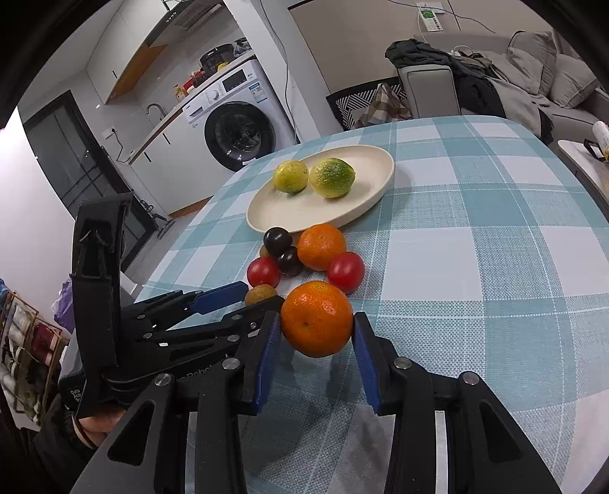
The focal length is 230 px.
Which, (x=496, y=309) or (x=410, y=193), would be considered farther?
(x=410, y=193)

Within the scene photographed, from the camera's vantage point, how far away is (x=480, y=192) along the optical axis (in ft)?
0.631

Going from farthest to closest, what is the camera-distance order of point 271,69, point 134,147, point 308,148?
1. point 134,147
2. point 271,69
3. point 308,148

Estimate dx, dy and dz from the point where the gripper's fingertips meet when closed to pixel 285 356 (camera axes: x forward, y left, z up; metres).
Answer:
(0.035, 0.024, -0.033)

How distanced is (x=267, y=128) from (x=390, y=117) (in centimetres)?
76.5

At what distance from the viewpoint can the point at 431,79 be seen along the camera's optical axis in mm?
568

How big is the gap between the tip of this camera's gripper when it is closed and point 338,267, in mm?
53

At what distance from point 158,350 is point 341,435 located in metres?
0.115

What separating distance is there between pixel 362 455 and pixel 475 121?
1.687ft

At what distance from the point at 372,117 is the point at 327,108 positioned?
0.292 meters

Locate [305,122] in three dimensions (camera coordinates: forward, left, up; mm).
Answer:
(1088, 57, 753)

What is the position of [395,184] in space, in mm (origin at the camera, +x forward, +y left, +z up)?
(256, -95, 94)

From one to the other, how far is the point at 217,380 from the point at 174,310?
0.441 feet

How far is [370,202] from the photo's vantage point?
21.2cm

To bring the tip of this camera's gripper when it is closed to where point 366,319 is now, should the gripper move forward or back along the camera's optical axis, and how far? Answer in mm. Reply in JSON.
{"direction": "back", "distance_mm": 20}

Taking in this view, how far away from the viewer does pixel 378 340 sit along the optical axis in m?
0.092

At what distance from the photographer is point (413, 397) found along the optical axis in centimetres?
5.9

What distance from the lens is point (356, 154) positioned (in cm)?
31.2

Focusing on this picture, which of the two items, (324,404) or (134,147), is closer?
(324,404)

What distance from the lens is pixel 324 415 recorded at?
0.407 feet

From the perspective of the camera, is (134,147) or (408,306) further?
(134,147)

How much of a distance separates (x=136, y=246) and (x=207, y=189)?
1.056 meters

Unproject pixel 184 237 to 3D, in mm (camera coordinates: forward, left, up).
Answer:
(422, 269, 53)

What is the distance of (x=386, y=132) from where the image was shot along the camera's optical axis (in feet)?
1.256

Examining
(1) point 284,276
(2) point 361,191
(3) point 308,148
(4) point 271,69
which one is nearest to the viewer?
(1) point 284,276

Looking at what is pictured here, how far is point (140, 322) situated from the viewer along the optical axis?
5.00 inches

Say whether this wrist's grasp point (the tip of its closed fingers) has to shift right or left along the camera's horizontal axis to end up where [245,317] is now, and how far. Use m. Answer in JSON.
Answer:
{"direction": "left", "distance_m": 0.047}
